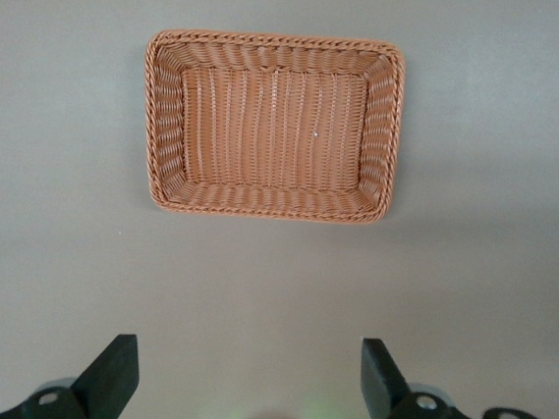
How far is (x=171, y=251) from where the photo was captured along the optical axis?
625 millimetres

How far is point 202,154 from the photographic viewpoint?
0.586m

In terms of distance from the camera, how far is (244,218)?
0.610 metres

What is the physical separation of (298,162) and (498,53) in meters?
0.327

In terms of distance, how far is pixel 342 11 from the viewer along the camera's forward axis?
1.781 ft

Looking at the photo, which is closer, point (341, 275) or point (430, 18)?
point (430, 18)

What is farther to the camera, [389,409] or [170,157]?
[170,157]

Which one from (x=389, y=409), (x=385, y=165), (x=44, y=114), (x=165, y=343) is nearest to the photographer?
(x=389, y=409)

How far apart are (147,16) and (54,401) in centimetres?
57.1

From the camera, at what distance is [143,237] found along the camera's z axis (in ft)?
2.035

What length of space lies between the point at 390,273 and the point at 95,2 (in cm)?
60.8

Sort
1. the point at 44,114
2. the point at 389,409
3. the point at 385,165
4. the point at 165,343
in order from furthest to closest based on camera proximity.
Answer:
the point at 165,343 > the point at 44,114 > the point at 385,165 > the point at 389,409

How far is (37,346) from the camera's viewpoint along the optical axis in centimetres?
66.8

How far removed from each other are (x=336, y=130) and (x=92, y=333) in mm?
542

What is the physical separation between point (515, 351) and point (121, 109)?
2.514ft

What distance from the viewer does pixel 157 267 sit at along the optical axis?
63.1 cm

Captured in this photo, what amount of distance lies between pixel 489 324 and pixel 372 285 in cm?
21.5

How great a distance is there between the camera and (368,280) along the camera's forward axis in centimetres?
63.0

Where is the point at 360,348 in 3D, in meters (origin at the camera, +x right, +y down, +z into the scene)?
(0.140, 0.243, 0.659)

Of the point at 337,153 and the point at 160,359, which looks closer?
the point at 337,153

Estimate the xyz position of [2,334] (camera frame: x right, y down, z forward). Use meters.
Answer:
(-0.495, 0.223, 0.663)

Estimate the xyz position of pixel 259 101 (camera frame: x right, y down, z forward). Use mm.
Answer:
(-30, -161, 568)

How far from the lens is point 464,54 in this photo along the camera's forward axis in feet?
1.814
